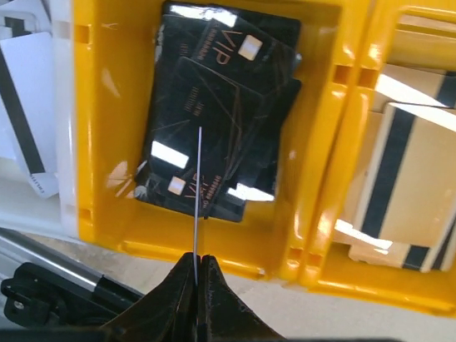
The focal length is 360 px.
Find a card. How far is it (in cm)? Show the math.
Location: (14, 58)
Opposite edges: (11, 39), (40, 196)
Span in the image = √((40 - 11)² + (196 - 39)²) = 160 px
True span ≈ 10.3 cm
Depth = focal length × true span / span in the image = 360 × 10.3 / 160 = 23.2 cm
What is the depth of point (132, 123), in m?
0.208
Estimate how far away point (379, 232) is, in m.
0.227
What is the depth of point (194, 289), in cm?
10.3
